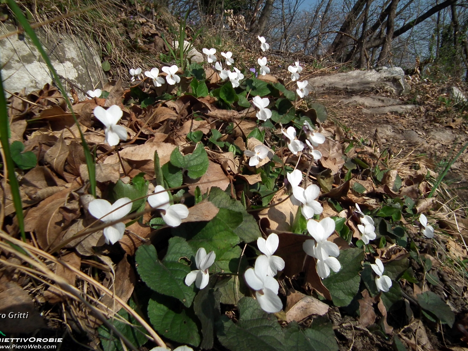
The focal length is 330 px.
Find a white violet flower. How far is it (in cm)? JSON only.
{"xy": [323, 246], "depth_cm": 15.1}
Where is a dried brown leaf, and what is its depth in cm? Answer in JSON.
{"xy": [58, 155], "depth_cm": 18.0}
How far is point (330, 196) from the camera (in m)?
0.234
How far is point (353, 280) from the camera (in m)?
0.174
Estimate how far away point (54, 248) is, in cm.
14.5
